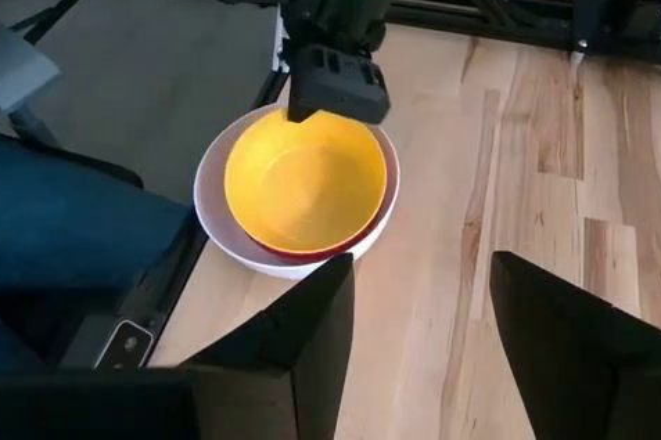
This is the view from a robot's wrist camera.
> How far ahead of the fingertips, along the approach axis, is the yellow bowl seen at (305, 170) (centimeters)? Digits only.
28.6
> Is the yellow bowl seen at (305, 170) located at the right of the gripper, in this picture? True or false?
false
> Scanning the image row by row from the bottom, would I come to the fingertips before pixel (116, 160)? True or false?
true
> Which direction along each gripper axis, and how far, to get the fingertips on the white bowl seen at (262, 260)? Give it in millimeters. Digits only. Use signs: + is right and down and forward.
-99, 102, 187
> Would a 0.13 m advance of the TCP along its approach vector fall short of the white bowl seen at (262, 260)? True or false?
true
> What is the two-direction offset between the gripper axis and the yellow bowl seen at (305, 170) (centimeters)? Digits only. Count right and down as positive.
-8.3, 6.7
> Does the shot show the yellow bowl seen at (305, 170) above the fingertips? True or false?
true
